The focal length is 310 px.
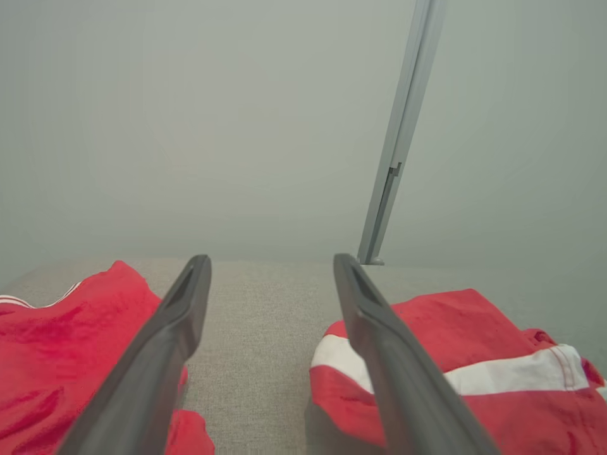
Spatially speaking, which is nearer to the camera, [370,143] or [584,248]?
[370,143]

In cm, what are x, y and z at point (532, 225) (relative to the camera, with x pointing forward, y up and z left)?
(90.9, 0.4, -64.8)

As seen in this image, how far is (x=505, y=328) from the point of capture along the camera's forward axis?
0.933 feet

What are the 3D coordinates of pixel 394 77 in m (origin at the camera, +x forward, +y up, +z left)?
(0.695, 0.326, -0.197)

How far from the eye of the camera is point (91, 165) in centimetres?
61.3

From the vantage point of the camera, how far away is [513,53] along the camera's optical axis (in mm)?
723

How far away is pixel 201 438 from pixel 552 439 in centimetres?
24.9

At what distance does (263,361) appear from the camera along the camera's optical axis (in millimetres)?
276

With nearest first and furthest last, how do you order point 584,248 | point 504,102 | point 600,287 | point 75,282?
point 75,282
point 600,287
point 504,102
point 584,248

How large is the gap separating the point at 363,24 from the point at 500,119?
40.5 centimetres

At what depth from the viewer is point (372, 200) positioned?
30.81 inches

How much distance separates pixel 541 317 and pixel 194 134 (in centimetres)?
68.6

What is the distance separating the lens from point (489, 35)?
0.700 metres

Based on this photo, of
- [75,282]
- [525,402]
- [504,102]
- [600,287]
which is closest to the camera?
[525,402]

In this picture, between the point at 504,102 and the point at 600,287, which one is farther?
the point at 504,102

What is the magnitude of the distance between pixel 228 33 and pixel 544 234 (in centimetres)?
99.1

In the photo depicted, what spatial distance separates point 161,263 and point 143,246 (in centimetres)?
31.5

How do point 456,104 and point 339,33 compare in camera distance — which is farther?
point 456,104

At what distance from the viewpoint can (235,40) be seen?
0.599 meters

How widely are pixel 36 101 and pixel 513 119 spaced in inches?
41.34

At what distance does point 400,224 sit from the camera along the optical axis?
32.72 inches

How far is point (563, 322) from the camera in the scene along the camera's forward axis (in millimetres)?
452

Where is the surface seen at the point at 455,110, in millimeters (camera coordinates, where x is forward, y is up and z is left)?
(750, 273, -352)
